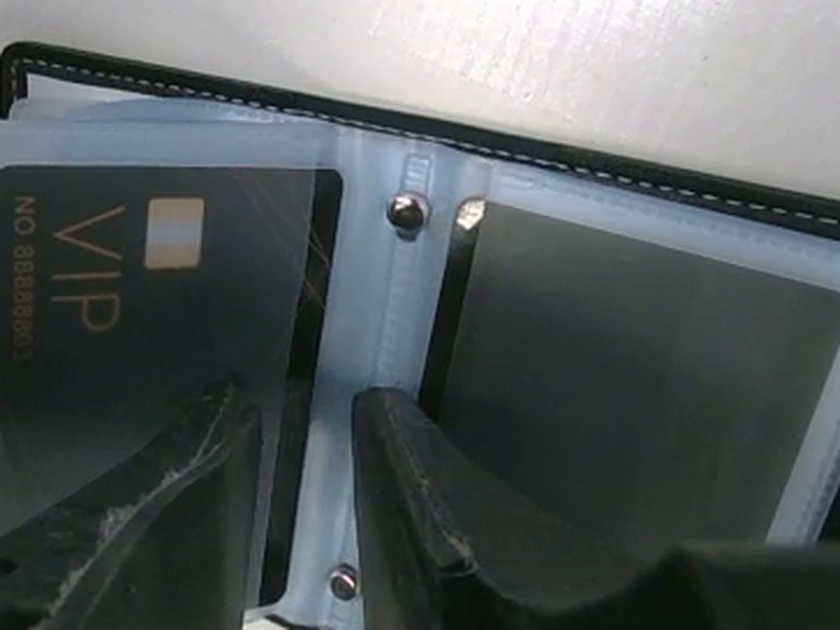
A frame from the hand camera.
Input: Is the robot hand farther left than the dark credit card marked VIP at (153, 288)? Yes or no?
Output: no
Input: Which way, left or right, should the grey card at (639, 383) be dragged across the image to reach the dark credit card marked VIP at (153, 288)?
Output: left
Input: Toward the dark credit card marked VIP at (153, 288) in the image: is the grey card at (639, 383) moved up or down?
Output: up
